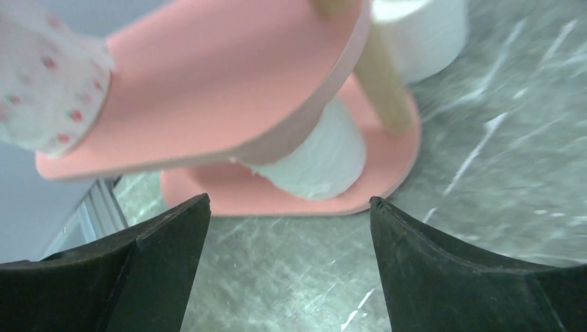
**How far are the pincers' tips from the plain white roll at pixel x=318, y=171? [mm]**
119

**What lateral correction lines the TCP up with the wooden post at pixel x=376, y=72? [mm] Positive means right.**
64

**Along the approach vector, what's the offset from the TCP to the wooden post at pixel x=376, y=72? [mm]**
117

